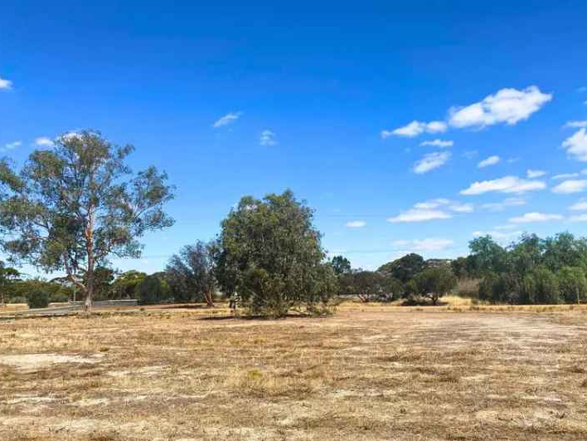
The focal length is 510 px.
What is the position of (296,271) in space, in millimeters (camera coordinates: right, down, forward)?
(204, 3520, 35781)

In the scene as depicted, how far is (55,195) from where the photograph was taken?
43.0 metres

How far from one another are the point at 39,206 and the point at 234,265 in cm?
1747

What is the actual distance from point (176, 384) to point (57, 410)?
8.09ft

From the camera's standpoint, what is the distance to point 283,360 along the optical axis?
43.9 ft

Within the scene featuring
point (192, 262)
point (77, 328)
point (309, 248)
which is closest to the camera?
point (77, 328)

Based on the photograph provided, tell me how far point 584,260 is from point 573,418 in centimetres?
6965

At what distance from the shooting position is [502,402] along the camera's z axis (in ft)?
26.1

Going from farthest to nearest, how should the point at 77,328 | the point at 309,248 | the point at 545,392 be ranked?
the point at 309,248, the point at 77,328, the point at 545,392

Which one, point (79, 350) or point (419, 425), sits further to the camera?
point (79, 350)

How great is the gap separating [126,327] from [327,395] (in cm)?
2222

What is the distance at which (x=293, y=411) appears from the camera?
773 centimetres

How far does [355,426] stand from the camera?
6.80 meters

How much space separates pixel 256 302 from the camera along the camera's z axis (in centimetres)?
3709

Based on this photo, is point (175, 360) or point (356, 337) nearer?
point (175, 360)

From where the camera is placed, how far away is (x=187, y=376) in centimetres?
1101

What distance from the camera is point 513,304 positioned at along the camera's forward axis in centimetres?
5959

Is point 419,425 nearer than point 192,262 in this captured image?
Yes

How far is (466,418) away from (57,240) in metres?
40.8

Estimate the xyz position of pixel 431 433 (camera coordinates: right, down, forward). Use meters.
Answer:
(1.72, 2.65, 6.39)

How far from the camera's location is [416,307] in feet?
189

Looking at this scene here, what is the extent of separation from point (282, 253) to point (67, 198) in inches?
770

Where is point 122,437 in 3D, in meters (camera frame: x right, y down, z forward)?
(-2.17, 2.75, 6.56)
